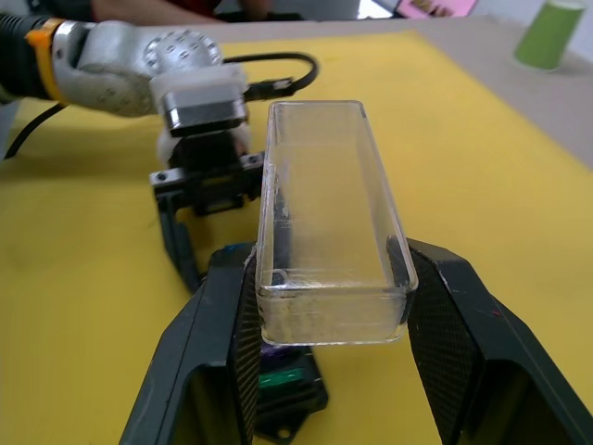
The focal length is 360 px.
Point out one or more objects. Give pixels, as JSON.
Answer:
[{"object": "clear cover", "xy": [324, 204]}]

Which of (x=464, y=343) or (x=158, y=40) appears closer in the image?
(x=464, y=343)

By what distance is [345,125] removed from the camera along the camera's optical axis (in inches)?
5.34

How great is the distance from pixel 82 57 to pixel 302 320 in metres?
0.26

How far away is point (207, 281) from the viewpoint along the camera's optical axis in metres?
0.07

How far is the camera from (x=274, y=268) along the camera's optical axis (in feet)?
0.29

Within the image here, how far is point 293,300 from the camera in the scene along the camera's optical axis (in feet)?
0.26

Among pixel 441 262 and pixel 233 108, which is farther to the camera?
pixel 233 108

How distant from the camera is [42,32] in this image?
245 millimetres

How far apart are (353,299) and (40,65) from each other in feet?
0.94

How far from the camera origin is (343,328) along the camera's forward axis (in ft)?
0.28

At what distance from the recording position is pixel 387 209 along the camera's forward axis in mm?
101

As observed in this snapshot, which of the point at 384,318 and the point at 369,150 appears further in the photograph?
the point at 369,150

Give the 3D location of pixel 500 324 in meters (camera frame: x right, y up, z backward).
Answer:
(0.035, -0.018, -0.062)

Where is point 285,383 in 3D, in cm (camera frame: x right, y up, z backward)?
(-0.5, -8.0, -18.0)

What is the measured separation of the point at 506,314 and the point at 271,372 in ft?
0.46

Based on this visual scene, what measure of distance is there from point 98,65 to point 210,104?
4.17 inches

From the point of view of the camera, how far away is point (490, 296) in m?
0.07
